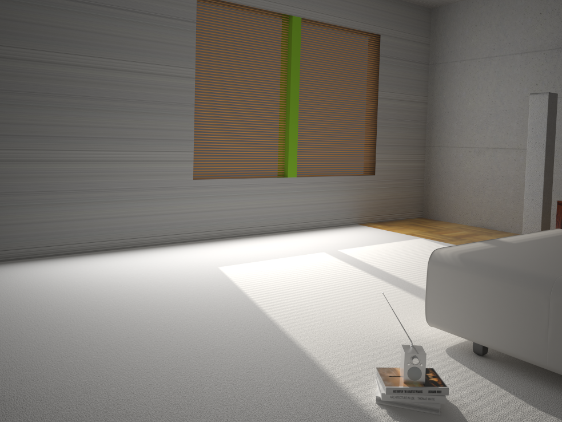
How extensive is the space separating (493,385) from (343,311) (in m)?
1.13

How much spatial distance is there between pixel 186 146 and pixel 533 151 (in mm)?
3684

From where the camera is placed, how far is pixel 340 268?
14.8ft

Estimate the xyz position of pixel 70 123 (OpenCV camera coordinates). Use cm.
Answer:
(-192, -80, 454)

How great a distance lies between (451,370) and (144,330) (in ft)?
5.50

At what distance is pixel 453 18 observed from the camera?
705 cm

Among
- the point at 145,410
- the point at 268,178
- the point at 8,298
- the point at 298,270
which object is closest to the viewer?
the point at 145,410

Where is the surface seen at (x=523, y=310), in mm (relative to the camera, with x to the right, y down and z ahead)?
(1147, 464, 2438)

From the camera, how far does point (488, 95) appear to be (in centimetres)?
672

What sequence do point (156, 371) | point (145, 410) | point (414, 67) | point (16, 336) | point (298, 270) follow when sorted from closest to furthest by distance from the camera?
point (145, 410)
point (156, 371)
point (16, 336)
point (298, 270)
point (414, 67)

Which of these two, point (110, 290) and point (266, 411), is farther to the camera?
point (110, 290)

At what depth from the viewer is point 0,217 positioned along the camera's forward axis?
4327 mm

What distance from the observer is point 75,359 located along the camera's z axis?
2554mm

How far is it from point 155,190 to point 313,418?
349 cm

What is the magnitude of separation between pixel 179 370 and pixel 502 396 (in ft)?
4.85

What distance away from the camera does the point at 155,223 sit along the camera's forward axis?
5.17 metres

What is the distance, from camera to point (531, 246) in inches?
120

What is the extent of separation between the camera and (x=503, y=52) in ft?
21.4

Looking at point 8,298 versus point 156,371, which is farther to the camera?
point 8,298

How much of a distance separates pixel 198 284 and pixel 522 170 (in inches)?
182

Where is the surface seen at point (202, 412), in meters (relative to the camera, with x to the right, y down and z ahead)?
(-0.32, 0.81, 2.12)

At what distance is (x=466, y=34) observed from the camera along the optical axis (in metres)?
6.90

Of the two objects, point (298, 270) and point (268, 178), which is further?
point (268, 178)
